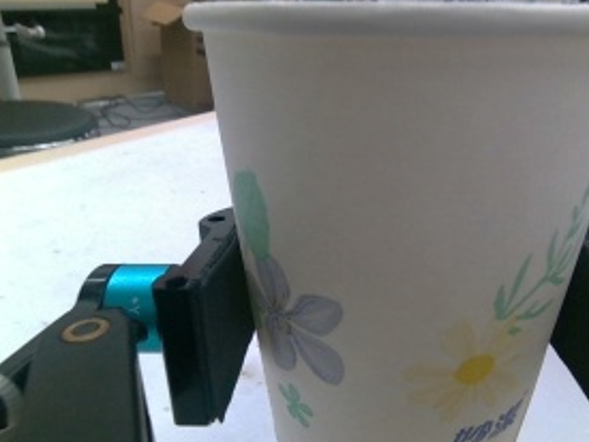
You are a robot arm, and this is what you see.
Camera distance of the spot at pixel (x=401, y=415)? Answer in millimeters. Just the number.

74

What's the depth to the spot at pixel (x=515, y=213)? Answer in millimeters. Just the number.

58

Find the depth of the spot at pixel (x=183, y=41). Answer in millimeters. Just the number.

2524

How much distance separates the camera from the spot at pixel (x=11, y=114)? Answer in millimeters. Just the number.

1157

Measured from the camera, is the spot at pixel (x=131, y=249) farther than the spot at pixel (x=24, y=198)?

No.

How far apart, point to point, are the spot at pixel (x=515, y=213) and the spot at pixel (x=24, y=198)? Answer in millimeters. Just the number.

386

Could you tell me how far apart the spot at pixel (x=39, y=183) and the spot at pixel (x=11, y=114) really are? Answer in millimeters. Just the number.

906

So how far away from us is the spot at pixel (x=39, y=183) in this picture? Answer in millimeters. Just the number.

395

